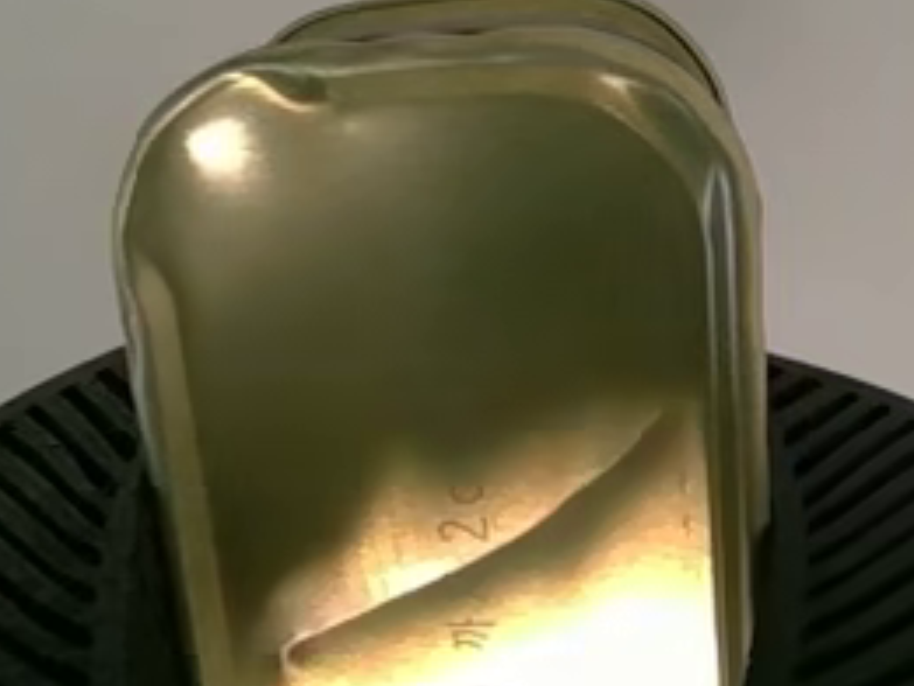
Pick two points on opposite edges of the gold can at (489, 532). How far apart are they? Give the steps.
Actual size: about 4.6 cm
Edge pixels: (172, 553), (766, 514)
Apparent size = sqrt((766 - 172)^2 + (553 - 514)^2) = 595 px
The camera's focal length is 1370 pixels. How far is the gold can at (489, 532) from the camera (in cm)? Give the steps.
Distance = focal length * actual size / apparent size = 1370 * 4.6 / 595 = 10.6 cm
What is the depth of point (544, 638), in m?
0.108
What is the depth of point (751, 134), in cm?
30.3
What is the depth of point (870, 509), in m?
0.106
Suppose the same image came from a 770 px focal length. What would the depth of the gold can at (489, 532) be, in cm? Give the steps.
Distance = focal length * actual size / apparent size = 770 * 4.6 / 595 = 6.0 cm
